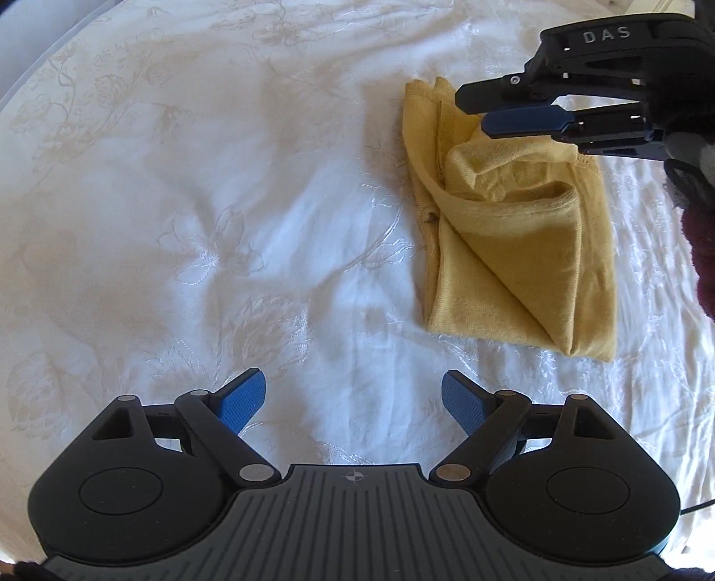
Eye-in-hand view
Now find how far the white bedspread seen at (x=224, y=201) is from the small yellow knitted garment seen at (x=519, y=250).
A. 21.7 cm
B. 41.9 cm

A. 21.7 cm

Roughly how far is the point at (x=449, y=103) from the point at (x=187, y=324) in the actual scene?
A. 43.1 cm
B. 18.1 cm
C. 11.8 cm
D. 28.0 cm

D. 28.0 cm

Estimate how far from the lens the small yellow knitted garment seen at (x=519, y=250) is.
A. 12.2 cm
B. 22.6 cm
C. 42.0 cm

B. 22.6 cm

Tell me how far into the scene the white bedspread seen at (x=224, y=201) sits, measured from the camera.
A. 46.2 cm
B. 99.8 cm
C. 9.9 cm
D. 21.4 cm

D. 21.4 cm

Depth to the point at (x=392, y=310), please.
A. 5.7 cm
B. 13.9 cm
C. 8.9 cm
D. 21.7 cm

D. 21.7 cm

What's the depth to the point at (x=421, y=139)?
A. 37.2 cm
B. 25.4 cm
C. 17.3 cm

B. 25.4 cm

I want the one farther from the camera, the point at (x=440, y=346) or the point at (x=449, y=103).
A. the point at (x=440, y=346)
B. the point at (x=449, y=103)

B. the point at (x=449, y=103)

